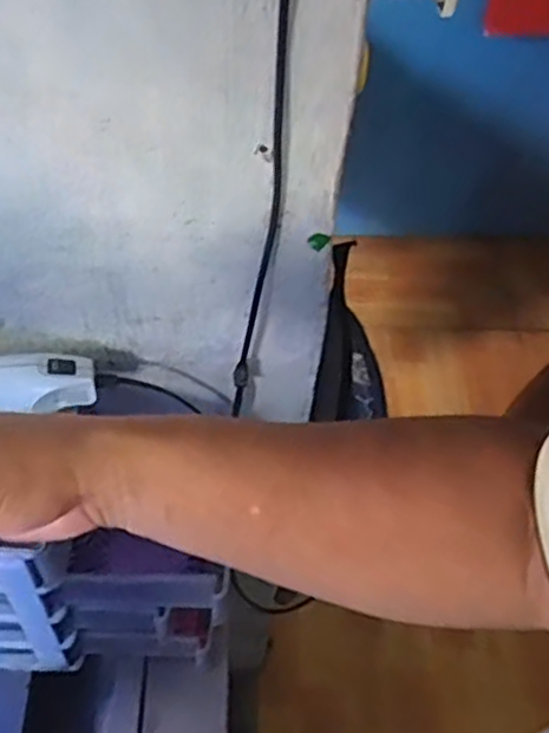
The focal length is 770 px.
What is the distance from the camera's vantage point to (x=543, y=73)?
4.704 ft

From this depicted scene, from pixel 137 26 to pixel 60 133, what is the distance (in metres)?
0.085

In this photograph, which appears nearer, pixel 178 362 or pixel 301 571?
pixel 301 571

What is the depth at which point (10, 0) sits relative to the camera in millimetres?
369

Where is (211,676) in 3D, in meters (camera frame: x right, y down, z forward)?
(-0.059, 0.285, 0.746)

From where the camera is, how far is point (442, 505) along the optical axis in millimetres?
362

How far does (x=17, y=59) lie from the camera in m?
0.398

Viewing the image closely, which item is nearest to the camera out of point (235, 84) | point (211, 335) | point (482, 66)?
point (235, 84)

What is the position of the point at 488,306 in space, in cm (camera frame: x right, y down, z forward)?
(47.2, -13.5, 171.1)

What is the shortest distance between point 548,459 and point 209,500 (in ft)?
0.511

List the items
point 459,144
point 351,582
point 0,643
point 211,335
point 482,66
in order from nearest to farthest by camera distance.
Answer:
point 351,582, point 211,335, point 0,643, point 482,66, point 459,144

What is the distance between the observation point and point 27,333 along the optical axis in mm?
587

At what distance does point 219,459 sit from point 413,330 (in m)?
1.370

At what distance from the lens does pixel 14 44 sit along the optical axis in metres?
0.390

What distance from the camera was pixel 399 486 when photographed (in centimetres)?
36.4

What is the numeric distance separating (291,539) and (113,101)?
257 millimetres

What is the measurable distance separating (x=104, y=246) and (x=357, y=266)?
4.102ft

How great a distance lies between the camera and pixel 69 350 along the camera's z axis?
0.603m

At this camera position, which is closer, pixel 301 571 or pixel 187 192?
pixel 301 571

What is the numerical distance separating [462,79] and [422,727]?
1141 mm

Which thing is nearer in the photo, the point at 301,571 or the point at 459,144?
the point at 301,571

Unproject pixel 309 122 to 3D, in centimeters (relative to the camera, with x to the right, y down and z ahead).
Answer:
(2.1, -14.4, 44.1)

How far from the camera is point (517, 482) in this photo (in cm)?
36.3
